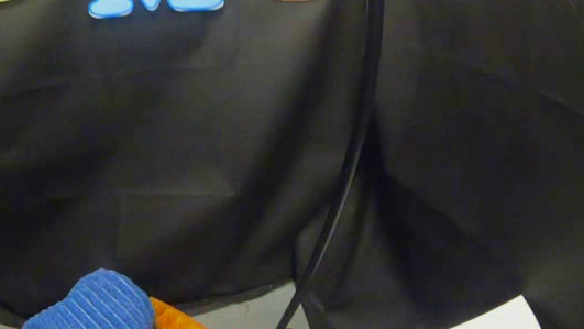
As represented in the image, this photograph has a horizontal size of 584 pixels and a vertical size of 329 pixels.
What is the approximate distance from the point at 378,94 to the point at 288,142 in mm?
315

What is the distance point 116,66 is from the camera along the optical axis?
0.735 metres

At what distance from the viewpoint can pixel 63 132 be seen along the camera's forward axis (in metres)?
0.730

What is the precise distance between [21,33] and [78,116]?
27.9cm

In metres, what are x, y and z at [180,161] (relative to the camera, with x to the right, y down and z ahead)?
(-0.298, -0.009, 0.914)

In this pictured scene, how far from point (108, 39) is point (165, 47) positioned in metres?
0.144

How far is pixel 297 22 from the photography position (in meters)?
0.907

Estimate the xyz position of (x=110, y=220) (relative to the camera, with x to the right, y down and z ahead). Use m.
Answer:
(-0.501, 0.190, 0.893)

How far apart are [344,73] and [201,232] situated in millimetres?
691

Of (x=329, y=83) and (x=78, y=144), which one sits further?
(x=329, y=83)

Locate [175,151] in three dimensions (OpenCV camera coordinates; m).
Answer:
(-0.307, -0.039, 0.895)

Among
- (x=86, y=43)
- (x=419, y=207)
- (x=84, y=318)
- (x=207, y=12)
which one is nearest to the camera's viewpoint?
(x=84, y=318)

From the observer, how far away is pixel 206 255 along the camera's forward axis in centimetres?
109.7

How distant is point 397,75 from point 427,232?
0.460 metres

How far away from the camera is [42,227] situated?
80.3cm

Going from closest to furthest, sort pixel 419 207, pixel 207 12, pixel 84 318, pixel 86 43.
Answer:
pixel 84 318 → pixel 86 43 → pixel 207 12 → pixel 419 207

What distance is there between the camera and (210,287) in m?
1.195

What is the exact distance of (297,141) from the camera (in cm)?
108.6

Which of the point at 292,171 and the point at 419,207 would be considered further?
the point at 292,171

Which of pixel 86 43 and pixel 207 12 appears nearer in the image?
pixel 86 43

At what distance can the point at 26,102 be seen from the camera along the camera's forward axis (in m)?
0.654

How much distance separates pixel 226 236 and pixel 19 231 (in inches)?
25.35

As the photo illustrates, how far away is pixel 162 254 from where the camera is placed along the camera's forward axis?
3.318ft
